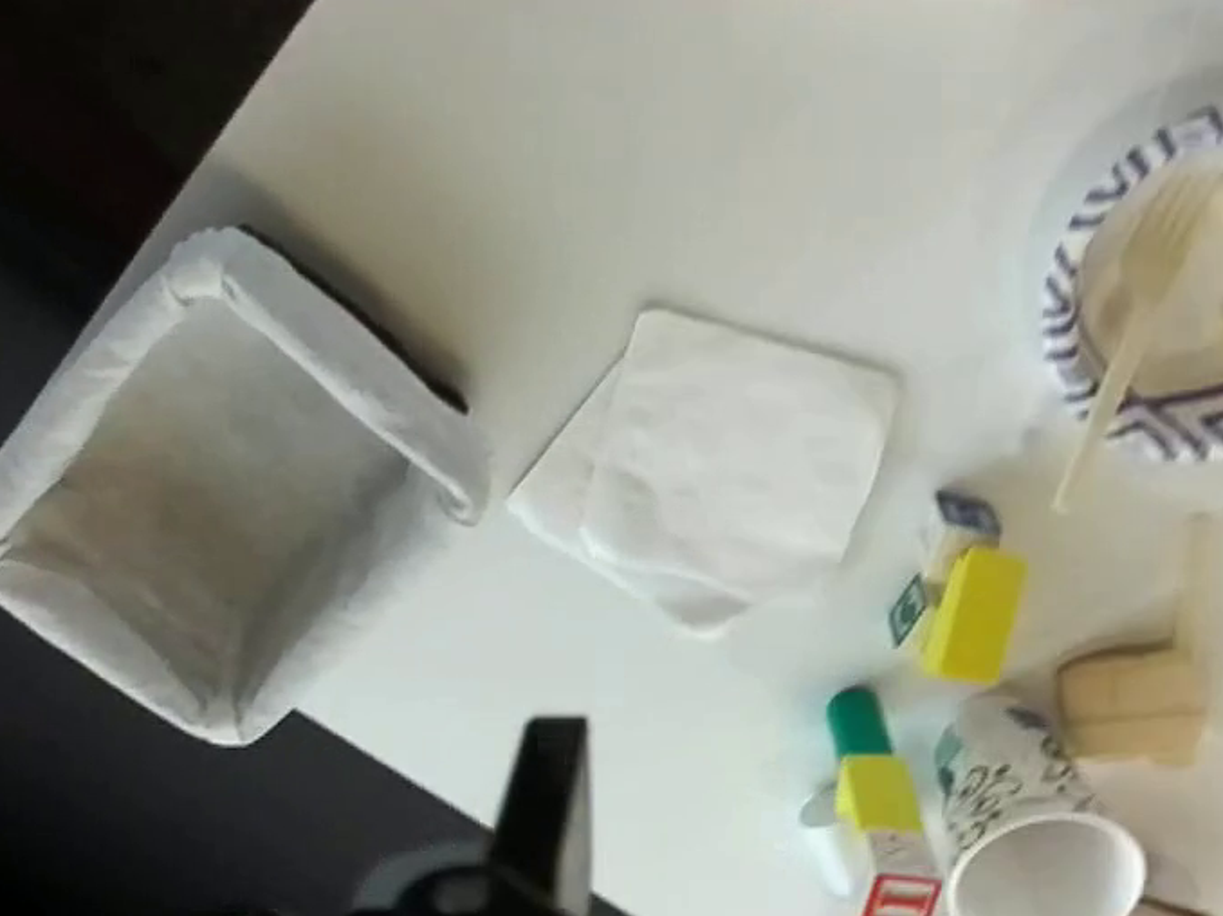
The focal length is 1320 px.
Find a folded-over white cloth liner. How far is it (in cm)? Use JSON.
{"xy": [237, 469], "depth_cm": 58.3}
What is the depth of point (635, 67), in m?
0.513
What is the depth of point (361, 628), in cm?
54.8
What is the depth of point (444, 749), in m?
0.690
